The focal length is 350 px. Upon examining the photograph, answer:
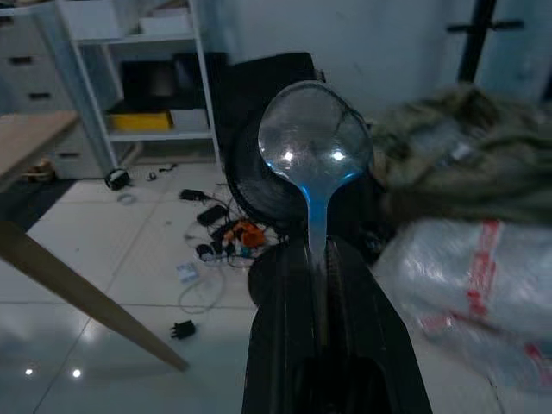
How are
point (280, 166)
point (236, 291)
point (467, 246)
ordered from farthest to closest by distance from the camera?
point (236, 291)
point (467, 246)
point (280, 166)

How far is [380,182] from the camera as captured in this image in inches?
35.83

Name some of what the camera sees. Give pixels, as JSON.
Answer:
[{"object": "clear plastic spoon", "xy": [314, 143]}]

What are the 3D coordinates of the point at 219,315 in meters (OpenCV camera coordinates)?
(-0.160, 0.331, 1.028)

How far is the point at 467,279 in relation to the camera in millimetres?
786

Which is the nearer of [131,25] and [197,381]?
[197,381]

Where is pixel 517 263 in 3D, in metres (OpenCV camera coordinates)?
(0.534, 0.136, 0.770)

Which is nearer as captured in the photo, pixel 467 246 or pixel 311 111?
pixel 311 111

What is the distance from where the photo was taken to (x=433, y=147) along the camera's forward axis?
36.23 inches

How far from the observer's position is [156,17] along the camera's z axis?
132.9 centimetres

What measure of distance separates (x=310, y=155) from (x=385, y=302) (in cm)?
6.3

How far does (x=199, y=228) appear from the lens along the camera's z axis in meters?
1.330

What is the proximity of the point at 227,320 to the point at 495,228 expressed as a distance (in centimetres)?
74.7

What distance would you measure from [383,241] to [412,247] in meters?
0.254

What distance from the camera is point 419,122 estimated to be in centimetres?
101.1

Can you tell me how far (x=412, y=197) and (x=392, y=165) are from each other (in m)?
0.156

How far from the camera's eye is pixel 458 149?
0.873m

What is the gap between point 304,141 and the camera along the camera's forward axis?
128 millimetres
